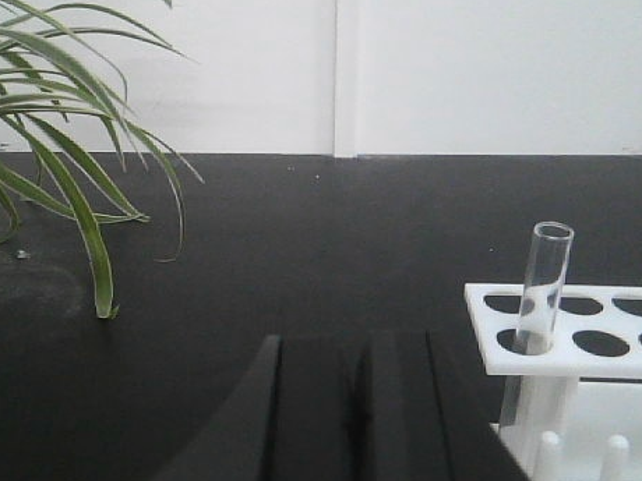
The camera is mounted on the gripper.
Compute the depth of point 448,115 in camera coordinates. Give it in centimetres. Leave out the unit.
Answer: 84.4
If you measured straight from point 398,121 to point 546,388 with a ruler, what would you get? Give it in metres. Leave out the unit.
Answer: 0.577
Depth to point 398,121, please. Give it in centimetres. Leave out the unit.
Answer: 84.6
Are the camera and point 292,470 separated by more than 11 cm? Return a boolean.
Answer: False
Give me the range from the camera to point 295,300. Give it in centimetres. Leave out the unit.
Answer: 52.2
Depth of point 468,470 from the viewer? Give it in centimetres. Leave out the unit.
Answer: 8.1
